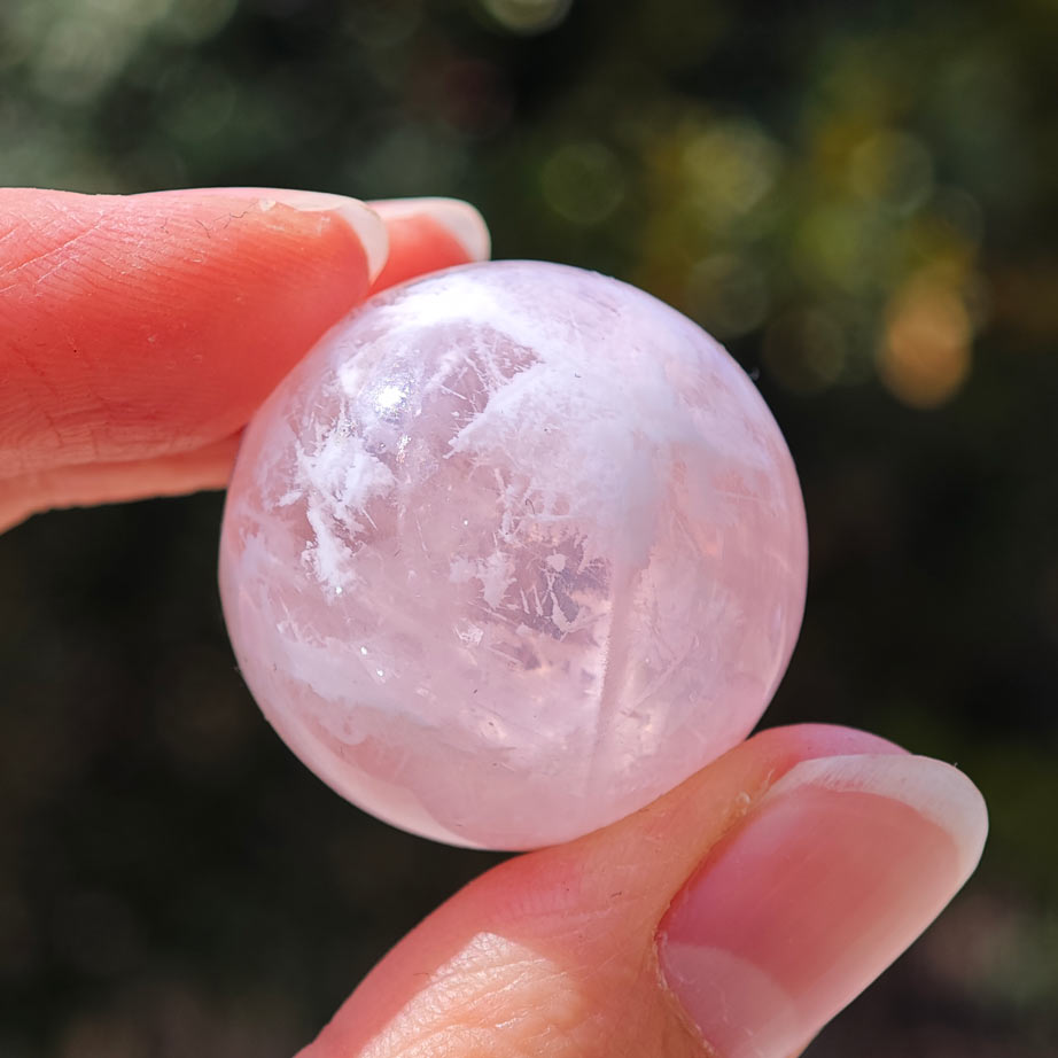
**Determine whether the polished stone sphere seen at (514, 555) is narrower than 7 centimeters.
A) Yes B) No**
A

